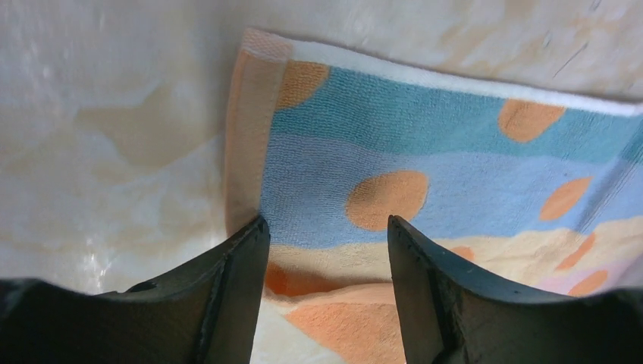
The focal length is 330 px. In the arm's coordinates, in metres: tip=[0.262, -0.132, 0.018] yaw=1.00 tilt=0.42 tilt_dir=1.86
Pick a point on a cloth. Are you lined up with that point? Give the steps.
Cloth: pixel (369, 138)
Where the gripper would land: (321, 212)
Offset right in the picture: about 0.022 m
Offset up in the picture: about 0.037 m
Picture right, in the arm's axes = (cos(yaw), sin(yaw)) = (cos(1.00), sin(1.00)) = (0.540, 0.841)
Picture up, in the arm's axes = (-sin(yaw), cos(yaw)) = (-0.841, 0.540)
Move = offset right * picture right + offset up * picture up = 0.022 * (0.540, 0.841) + 0.037 * (-0.841, 0.540) = (-0.019, 0.038) m
Target = tip + move = (0.262, -0.132) + (-0.019, 0.038) = (0.243, -0.094) m
Length of the move = sqrt((-0.019)^2 + 0.038^2) = 0.042 m
Lined up (within 0.02 m)? 0.042 >= 0.02, so no
